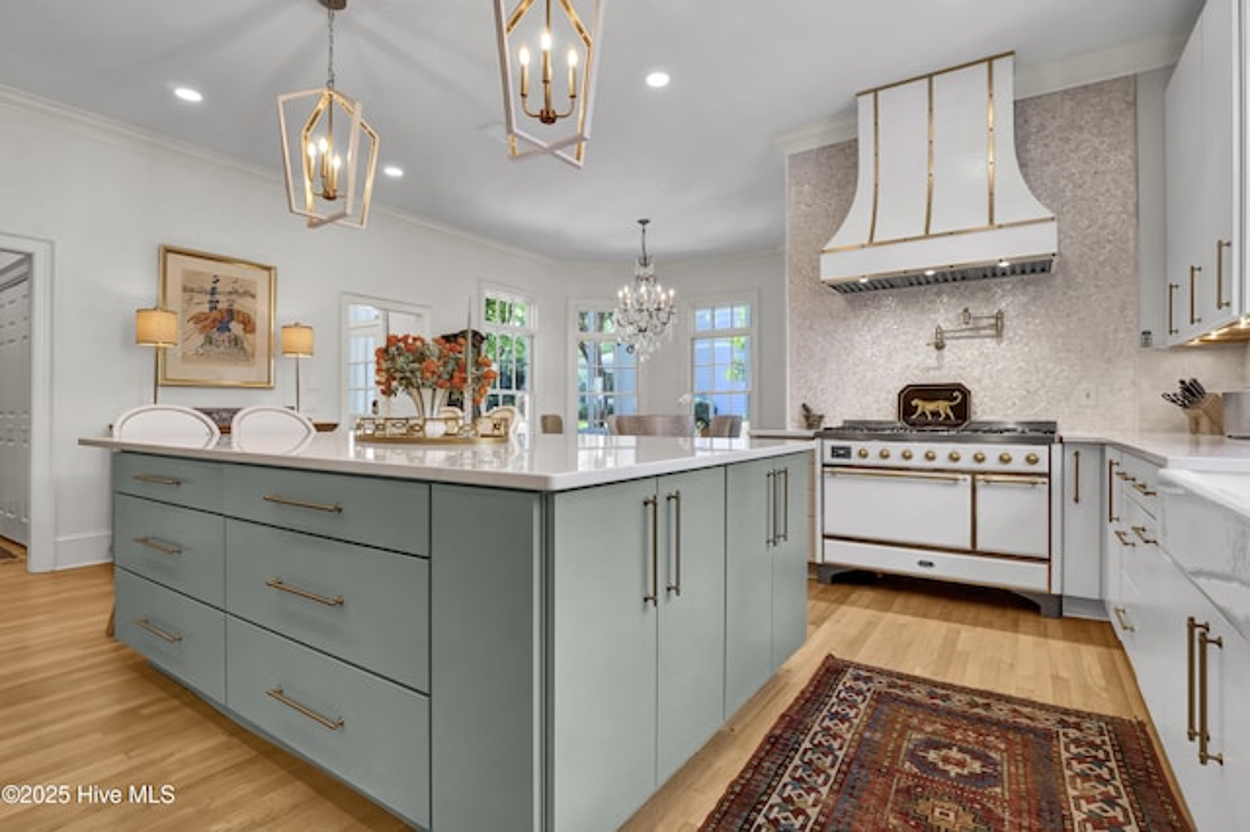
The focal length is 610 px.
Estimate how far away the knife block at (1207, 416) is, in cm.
271.9
